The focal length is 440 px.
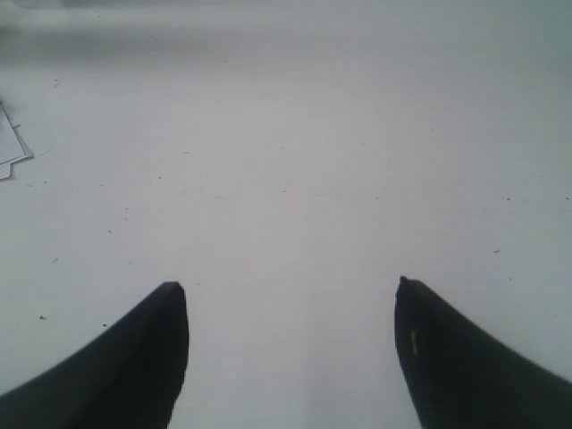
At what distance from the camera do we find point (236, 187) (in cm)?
35.3

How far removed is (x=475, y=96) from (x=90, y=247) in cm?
37.8

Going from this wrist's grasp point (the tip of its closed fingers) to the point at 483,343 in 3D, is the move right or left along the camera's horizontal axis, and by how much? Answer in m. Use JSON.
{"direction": "right", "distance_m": 0.036}

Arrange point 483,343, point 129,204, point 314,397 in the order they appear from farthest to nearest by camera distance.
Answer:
point 129,204, point 314,397, point 483,343

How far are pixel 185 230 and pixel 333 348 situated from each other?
13.6 cm

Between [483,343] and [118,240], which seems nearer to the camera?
[483,343]

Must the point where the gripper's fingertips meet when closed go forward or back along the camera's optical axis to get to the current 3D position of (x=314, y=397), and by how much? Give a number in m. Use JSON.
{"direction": "forward", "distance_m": 0.132}

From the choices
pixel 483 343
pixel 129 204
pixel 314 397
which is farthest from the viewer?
pixel 129 204

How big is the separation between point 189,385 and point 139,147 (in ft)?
0.692

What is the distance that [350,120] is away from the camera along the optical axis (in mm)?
414

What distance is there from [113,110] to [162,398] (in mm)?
371

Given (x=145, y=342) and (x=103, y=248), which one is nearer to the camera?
(x=145, y=342)

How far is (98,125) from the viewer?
1.327ft

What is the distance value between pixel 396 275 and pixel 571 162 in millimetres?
195

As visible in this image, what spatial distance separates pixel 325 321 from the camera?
0.916ft

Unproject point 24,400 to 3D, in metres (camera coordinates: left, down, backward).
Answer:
(0.039, 0.031, -0.066)

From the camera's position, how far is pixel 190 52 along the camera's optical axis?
49.7 centimetres

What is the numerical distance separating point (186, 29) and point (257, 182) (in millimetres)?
276

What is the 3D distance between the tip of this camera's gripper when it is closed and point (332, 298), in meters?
0.176

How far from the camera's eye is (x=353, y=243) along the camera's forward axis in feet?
1.039

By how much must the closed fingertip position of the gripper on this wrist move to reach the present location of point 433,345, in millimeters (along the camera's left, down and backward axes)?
(-30, 0, 26)

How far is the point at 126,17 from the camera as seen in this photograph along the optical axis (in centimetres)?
54.8

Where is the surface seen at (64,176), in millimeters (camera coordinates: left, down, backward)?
(178, -15, -360)

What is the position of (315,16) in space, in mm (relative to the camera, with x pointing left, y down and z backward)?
(-39, -227, -564)

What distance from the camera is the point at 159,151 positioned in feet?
1.252

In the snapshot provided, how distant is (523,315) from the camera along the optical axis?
0.914ft

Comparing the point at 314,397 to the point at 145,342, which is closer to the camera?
the point at 145,342
